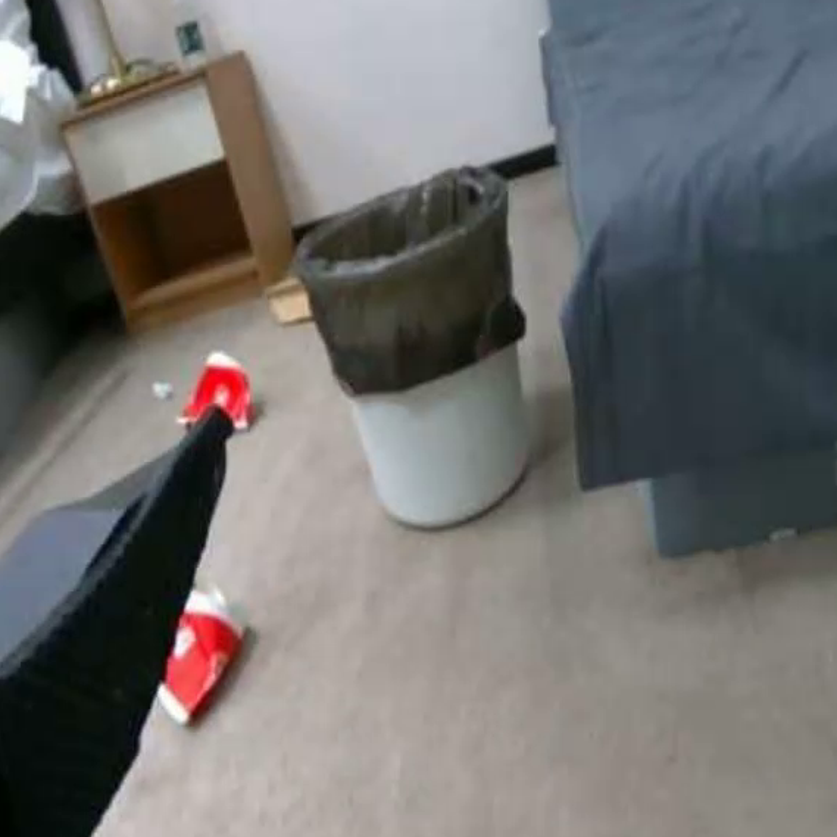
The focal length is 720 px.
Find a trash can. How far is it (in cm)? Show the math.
Pixel: (408, 275)
Edges: (342, 388), (524, 321)
Span in pixels = sqrt((524 - 342)**2 + (388 - 321)**2) = 194 px
Actual span ~ 21.1 cm
Depth = focal length * actual span / span in pixels = 720 * 21.1 / 194 = 78.3 cm
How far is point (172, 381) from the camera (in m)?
1.501
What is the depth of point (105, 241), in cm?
175.2
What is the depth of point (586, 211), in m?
0.613
